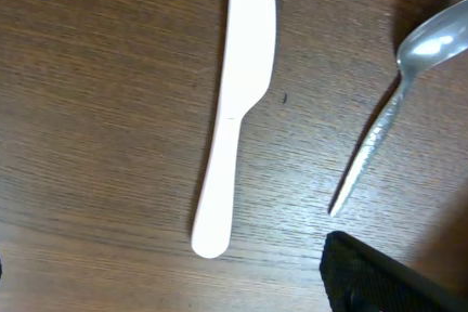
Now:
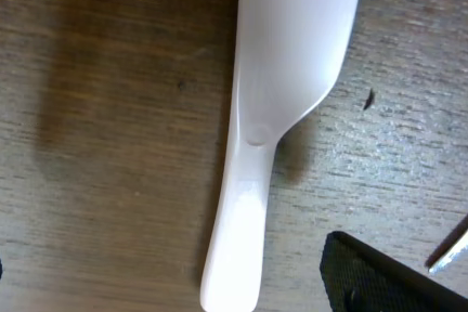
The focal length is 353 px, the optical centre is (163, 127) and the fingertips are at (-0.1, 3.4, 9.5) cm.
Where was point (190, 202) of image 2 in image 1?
[192, 161]
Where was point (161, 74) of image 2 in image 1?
[185, 80]
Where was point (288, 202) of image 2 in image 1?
[247, 162]
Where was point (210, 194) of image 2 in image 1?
[204, 156]
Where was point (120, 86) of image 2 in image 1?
[164, 85]
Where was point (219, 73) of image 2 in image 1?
[213, 80]
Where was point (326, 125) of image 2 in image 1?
[265, 112]
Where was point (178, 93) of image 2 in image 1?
[192, 91]
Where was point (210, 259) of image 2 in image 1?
[200, 207]
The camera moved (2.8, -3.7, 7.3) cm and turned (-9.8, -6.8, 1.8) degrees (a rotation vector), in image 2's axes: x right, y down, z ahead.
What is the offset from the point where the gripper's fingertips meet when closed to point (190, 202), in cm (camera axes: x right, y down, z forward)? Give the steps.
Match in image 1: (192, 161)
Lens distortion: small
Without the rotation = (192, 161) rotated by (9.8, 6.8, -1.8) degrees = (235, 99)
Disparity in y = 99 - 202 = -103 px
Pixels from centre = 99 - 127 = -28 px
Depth = (focal length · move down - pixels from centre · move ahead) / disparity = (353 · (-3.7) - (-28) · 7.3) / (-103) = (-1306.1 - (-204.4)) / (-103) = -1101.7 / (-103) = 10.7 cm
Right of the camera = (x - centre x) · depth / focal length = (190 - 163) · 10.7 / 353 = 0.8 cm
Down from the camera = (y - centre y) · depth / focal length = (202 - 127) · 10.7 / 353 = 2.3 cm
From the fingertips = (right, down, depth) - fingertips = (0.8, 2.3, 10.7) - (-0.1, 3.4, 9.5) = (0.9, -1.1, 1.2) cm
Between the fingers? no
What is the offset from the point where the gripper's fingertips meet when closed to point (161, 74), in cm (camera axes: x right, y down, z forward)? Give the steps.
Match in image 1: (185, 80)
Lens distortion: small
Without the rotation = (185, 80) rotated by (9.8, 6.8, -1.8) degrees = (227, 14)
Disparity in x = 227 - 161 = 66 px
Pixels from centre = 227 - 163 = 64 px
Depth = (focal length · move right - pixels from centre · move ahead) / disparity = (353 · 2.8 - 64 · 7.3) / 66 = (988.4 - 467.2) / 66 = 521.2 / 66 = 7.9 cm
Right of the camera = (x - centre x) · depth / focal length = (161 - 163) · 7.9 / 353 = 0.0 cm
Down from the camera = (y - centre y) · depth / focal length = (74 - 127) · 7.9 / 353 = -1.2 cm
From the fingertips = (right, down, depth) - fingertips = (0.0, -1.2, 7.9) - (-0.1, 3.4, 9.5) = (0.1, -4.6, -1.6) cm
Between the fingers? no
